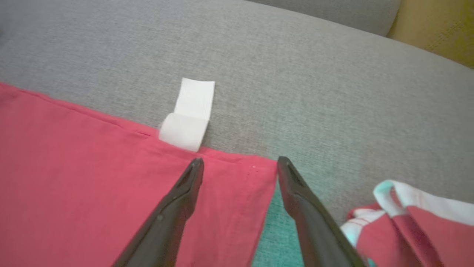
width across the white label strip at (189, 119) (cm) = 2.7
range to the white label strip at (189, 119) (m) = 0.127
